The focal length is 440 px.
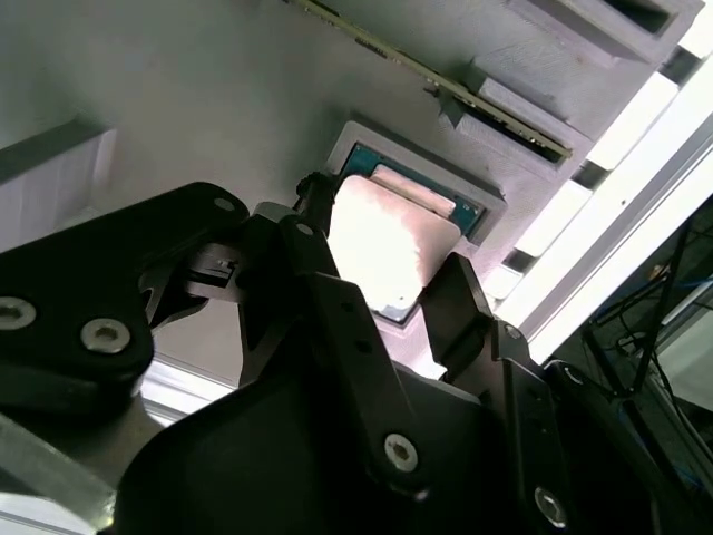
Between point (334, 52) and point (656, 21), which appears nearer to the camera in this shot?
point (656, 21)

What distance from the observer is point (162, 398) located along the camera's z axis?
22.7cm

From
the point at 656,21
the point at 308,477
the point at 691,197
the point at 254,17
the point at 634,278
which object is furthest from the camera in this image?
the point at 634,278

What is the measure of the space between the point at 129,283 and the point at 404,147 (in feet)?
0.290

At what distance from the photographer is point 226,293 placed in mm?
115

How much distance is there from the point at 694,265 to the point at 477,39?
4.089 ft

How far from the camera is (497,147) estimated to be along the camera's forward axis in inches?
4.76

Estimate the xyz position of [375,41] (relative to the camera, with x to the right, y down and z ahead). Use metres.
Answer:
(0.005, -0.056, 0.110)

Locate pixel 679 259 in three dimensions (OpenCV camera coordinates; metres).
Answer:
(0.729, -0.011, 0.982)

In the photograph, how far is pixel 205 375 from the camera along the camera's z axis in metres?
0.217

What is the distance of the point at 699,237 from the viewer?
1035 mm

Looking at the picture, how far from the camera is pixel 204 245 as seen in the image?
0.101 meters

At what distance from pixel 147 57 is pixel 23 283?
0.096m

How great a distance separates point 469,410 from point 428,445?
0.98 inches

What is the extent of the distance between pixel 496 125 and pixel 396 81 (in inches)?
1.38

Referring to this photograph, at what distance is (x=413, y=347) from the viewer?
0.633ft

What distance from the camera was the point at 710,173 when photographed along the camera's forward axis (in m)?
0.150

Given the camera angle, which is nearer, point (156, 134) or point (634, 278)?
point (156, 134)

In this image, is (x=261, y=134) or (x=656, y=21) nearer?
(x=656, y=21)

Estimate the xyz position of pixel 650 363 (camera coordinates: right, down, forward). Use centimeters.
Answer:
(66.0, 22.4, 97.7)

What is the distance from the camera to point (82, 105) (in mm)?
143

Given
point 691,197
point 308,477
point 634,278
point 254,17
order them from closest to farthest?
point 308,477 → point 254,17 → point 691,197 → point 634,278

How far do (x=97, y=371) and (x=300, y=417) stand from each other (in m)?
0.031
